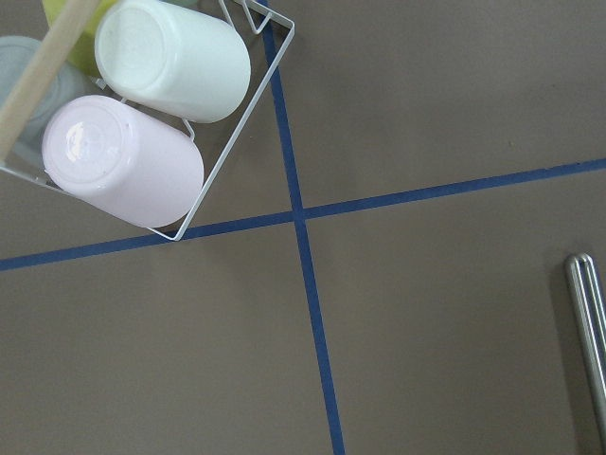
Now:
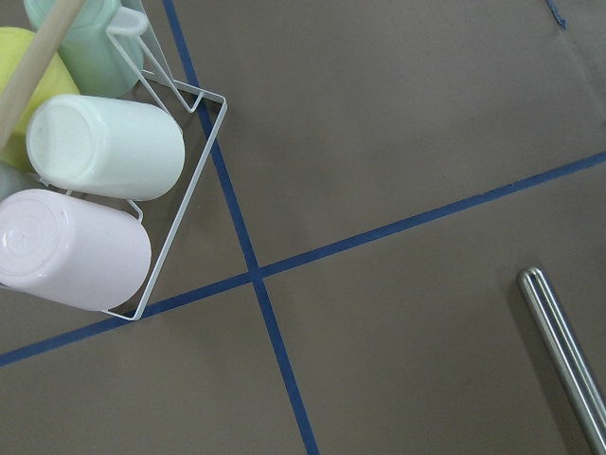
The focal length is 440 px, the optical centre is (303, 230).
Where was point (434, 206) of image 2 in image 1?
[493, 173]
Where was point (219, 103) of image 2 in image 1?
[286, 28]
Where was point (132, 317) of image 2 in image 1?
[173, 237]
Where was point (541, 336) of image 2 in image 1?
[575, 323]
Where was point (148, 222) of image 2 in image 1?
[198, 144]
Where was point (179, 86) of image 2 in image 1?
[249, 3]
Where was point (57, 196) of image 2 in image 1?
[123, 107]
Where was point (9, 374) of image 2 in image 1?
[51, 272]
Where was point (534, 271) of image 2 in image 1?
[584, 258]
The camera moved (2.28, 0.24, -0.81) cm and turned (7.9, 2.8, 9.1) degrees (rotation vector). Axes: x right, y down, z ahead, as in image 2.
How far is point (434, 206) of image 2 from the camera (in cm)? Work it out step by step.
In image 1: (493, 173)
Lens distortion: small
With the camera's turn undone = (493, 173) rotated by (-7.9, -2.8, -9.1) degrees = (460, 208)
Disparity in x = 460 − 434 = 26 px
Pixels from centre = 460 − 303 = 157 px
Depth = (focal length × move right − pixels from centre × move ahead) / disparity = (440 × 2.28 − 157 × (-0.81)) / 26 = (1003.2 − (-127.17)) / 26 = 1130.37 / 26 = 43.5 cm
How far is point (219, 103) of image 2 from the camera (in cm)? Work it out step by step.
In image 1: (286, 28)
Lens distortion: small
With the camera's turn undone = (286, 28) rotated by (-7.9, -2.8, -9.1) degrees = (240, 103)
Disparity in x = 240 − 219 = 21 px
Pixels from centre = 240 − 303 = -63 px
Depth = (focal length × move right − pixels from centre × move ahead) / disparity = (440 × 2.28 − (-63) × (-0.81)) / 21 = (1003.2 − 51.03) / 21 = 952.17 / 21 = 45.3 cm
